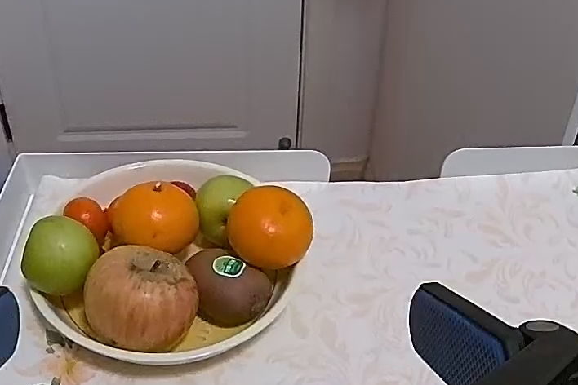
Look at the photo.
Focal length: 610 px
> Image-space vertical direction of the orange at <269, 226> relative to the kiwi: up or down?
Up.
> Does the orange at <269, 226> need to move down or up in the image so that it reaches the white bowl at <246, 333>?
Down.
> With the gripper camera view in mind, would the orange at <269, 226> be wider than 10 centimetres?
No.
